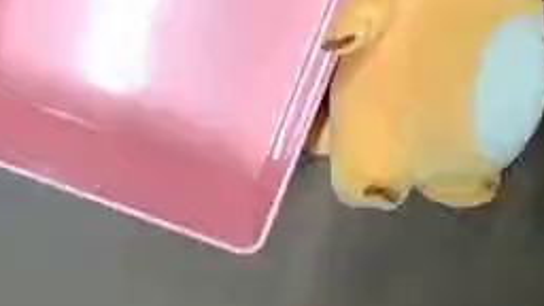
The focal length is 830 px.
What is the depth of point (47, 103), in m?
0.589
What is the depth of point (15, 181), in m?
0.607
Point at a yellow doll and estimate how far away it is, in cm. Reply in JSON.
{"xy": [438, 96], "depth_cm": 44.6}
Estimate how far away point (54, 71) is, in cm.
58.3
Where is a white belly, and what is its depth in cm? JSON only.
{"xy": [515, 64], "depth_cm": 45.1}
